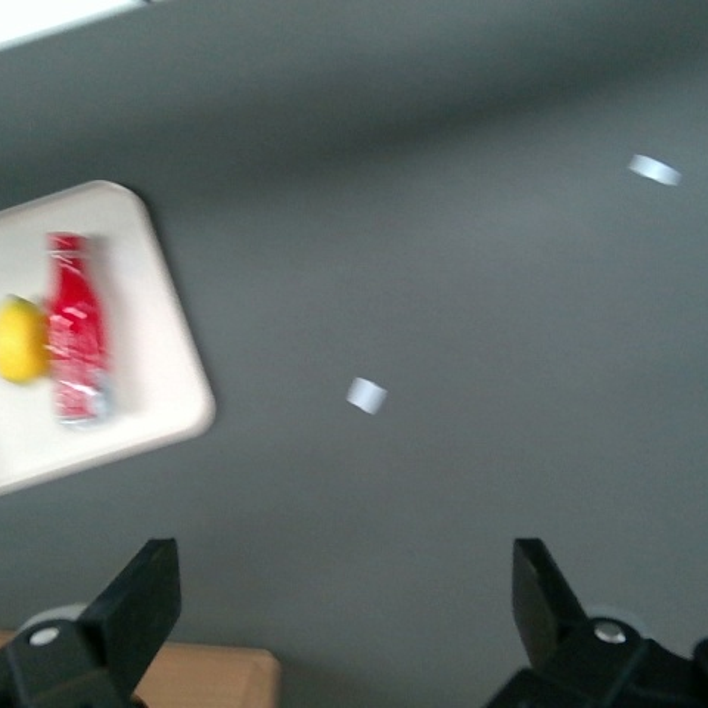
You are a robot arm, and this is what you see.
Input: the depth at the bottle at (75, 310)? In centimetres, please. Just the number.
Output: 54.8
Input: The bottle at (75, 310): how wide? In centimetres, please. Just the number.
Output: 5.0
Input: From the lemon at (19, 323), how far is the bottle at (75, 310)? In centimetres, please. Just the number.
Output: 5.3
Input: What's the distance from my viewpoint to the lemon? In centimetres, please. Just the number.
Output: 54.1
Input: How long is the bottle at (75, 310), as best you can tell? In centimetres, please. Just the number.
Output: 19.1
